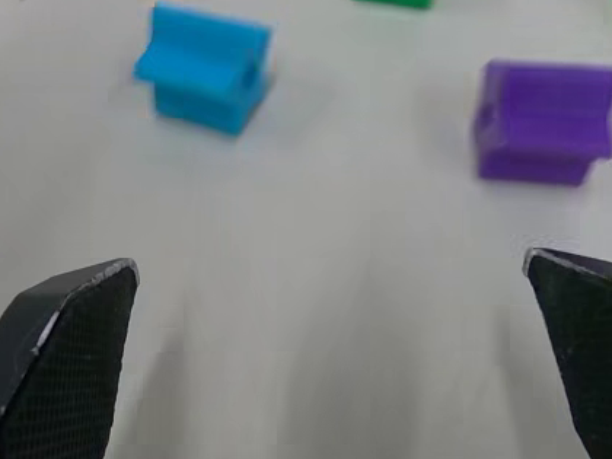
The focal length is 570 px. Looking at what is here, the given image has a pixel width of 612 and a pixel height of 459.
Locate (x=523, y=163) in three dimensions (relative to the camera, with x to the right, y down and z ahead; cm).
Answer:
(5.6, -1.7, 15.1)

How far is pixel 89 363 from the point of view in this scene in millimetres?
77

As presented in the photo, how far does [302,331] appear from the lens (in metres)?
0.13

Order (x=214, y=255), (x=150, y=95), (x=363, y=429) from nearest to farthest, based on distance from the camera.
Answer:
1. (x=363, y=429)
2. (x=214, y=255)
3. (x=150, y=95)

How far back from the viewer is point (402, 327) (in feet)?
0.43

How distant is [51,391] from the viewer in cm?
6.6

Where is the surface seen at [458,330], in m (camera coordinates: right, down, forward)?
(0.034, 0.023, 0.131)

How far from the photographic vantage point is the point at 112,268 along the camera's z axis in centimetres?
9.1

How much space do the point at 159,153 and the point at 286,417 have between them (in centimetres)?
8.4

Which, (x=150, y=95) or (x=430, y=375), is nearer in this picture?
(x=430, y=375)

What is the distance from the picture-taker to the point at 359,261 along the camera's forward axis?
14.2cm

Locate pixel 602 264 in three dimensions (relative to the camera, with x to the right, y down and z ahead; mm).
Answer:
(46, 5, 90)

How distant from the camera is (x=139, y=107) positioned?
0.572 ft

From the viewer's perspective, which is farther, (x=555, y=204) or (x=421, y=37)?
(x=421, y=37)

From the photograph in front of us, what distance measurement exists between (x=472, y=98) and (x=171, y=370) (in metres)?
0.12

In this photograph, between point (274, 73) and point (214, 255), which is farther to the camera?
point (274, 73)

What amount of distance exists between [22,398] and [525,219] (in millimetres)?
127

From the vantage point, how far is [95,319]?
80mm

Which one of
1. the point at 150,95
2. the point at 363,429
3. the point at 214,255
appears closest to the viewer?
the point at 363,429

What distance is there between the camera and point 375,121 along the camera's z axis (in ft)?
0.56

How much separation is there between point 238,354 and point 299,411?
1.9cm

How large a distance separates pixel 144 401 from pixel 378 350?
0.05 m
